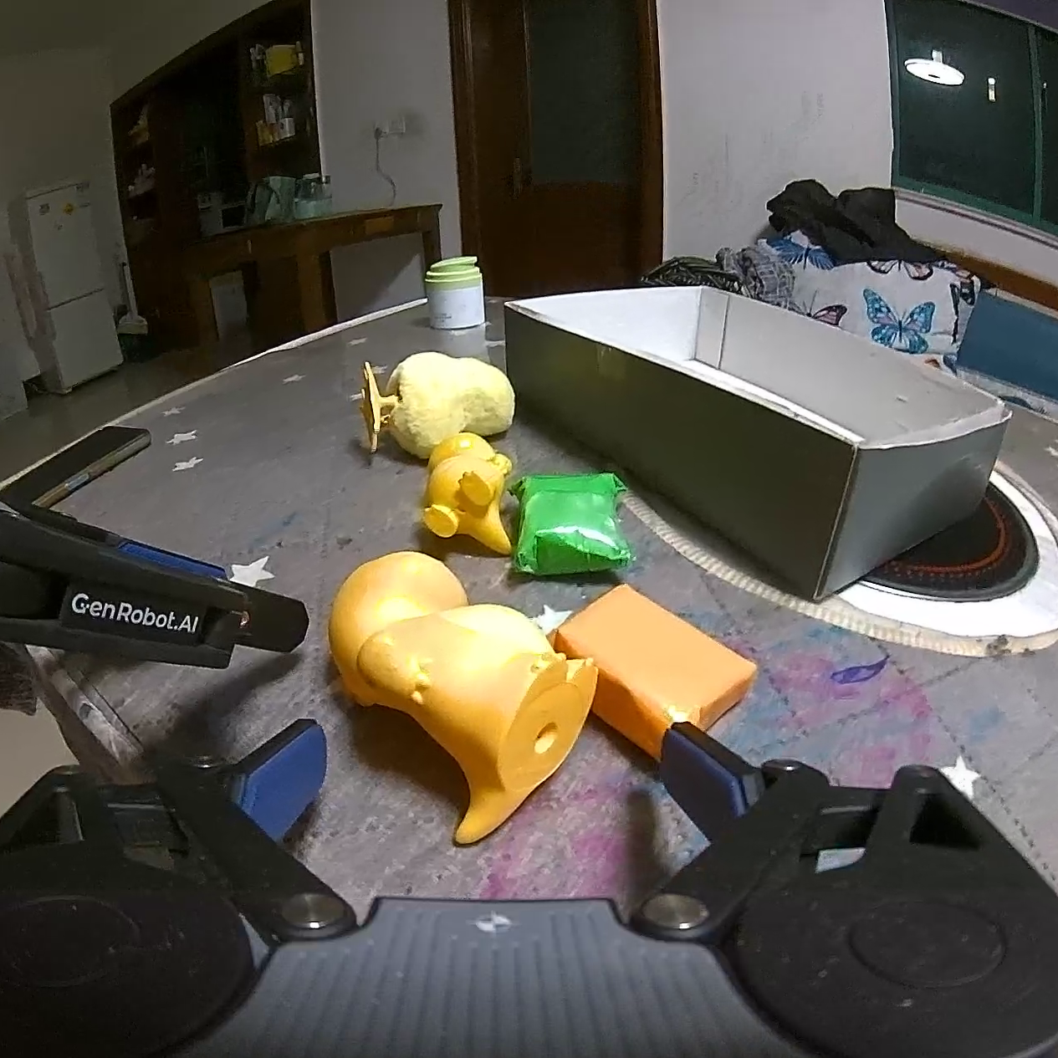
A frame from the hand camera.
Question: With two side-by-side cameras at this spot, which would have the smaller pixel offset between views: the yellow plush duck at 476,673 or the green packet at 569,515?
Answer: the green packet

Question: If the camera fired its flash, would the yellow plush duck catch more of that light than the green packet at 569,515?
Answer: yes

